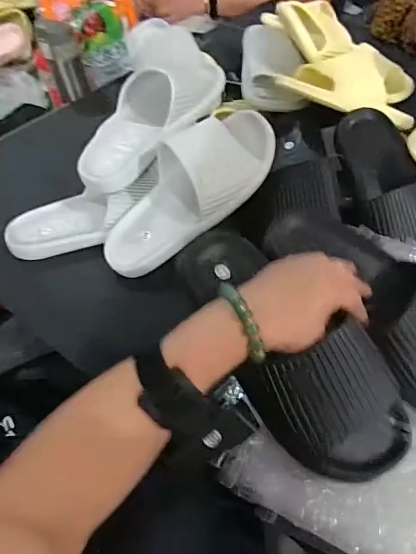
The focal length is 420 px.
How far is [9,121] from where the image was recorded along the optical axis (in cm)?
97.2

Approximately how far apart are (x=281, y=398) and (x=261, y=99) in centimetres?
49.6

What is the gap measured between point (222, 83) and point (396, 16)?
537 millimetres

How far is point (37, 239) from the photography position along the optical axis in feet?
2.07

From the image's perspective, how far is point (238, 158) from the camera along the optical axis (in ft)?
1.74

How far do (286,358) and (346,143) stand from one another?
1.251 ft

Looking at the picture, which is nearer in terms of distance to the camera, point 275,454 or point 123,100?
point 275,454

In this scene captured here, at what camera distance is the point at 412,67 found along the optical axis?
89.6 cm

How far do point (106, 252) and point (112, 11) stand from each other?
0.62 m

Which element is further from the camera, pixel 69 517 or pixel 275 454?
pixel 275 454

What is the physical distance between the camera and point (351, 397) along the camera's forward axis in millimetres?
319

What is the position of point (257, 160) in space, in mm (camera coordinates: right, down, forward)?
(66, -139, 530)

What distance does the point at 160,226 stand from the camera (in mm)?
572

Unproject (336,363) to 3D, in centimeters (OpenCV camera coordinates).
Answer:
(10.4, 7.1, 32.0)

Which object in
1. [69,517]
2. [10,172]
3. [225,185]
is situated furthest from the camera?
[10,172]

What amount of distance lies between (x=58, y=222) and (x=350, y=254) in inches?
16.56

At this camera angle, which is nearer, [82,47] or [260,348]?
[260,348]

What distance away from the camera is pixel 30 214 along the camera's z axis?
2.118 feet

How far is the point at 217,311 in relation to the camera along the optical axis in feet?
1.00

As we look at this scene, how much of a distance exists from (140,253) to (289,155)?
0.27 meters

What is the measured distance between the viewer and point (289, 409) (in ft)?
1.07

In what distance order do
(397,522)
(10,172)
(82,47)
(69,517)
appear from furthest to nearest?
(82,47) → (10,172) → (397,522) → (69,517)

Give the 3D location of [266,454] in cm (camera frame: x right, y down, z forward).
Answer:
(5.6, 16.8, 37.7)
